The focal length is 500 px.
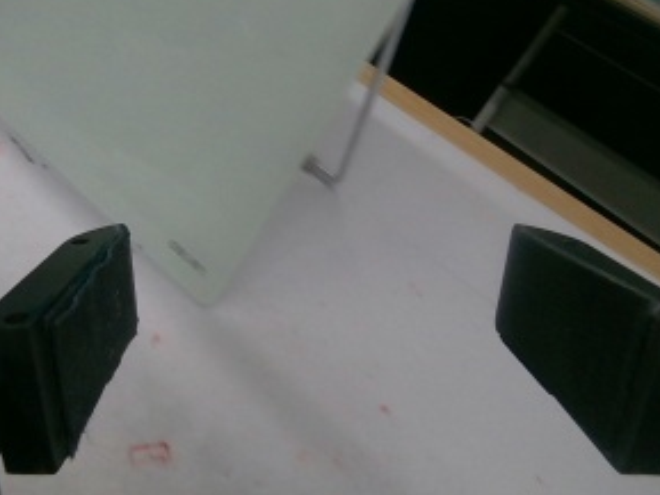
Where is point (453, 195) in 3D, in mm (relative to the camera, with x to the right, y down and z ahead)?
(88, -38, 371)

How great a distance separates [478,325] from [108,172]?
8.26 inches

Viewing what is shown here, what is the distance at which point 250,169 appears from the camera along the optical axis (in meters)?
0.195

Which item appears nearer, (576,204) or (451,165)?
(451,165)

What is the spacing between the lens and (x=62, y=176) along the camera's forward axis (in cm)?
23.3

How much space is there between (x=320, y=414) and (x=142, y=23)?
0.180 m

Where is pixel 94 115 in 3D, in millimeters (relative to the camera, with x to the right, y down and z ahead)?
(-108, -61, 217)

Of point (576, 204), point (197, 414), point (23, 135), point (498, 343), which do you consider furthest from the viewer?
point (576, 204)

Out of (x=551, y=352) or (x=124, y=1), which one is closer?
(x=551, y=352)

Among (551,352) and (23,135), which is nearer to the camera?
(551,352)

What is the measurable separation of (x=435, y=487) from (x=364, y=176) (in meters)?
0.198

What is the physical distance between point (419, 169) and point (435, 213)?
0.154 ft

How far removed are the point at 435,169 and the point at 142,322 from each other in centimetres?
25.8

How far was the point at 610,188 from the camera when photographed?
1529 mm

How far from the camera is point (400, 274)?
28.8 centimetres

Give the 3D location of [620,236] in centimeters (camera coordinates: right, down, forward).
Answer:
(25.5, -1.0, 46.7)

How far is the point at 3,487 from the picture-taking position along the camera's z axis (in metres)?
0.143

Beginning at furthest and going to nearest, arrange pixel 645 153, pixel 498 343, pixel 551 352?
pixel 645 153
pixel 498 343
pixel 551 352

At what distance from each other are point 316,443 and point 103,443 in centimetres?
8.0

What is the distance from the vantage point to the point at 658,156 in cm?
143.4

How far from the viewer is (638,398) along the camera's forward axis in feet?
0.236

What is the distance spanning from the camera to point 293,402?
8.10 inches

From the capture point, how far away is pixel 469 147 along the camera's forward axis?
477mm
